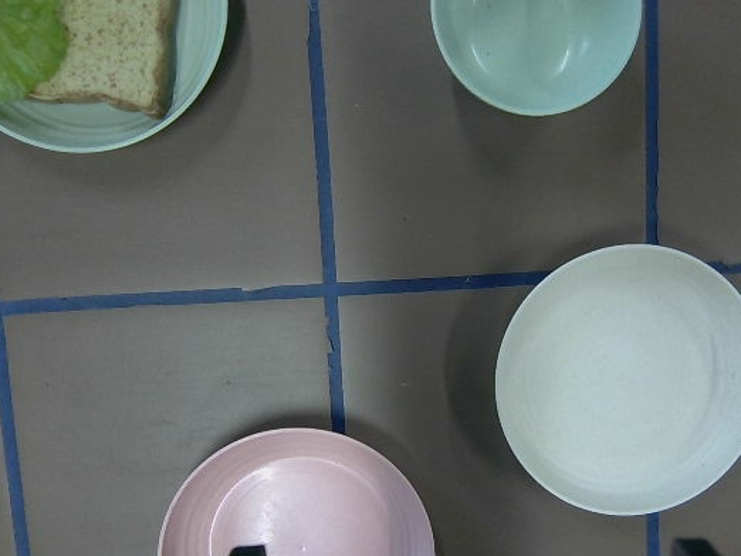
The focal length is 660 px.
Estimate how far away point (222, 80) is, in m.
0.469
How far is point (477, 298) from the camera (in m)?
0.497
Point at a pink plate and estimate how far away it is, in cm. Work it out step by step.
Position in the image: (335, 514)
Opposite edges: (159, 543), (433, 543)
Apparent size = 433 - 159 = 274 px
True size ~ 20.7 cm
Depth = focal length * true size / apparent size = 660 * 20.7 / 274 = 49.9 cm
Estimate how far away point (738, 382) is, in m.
0.499
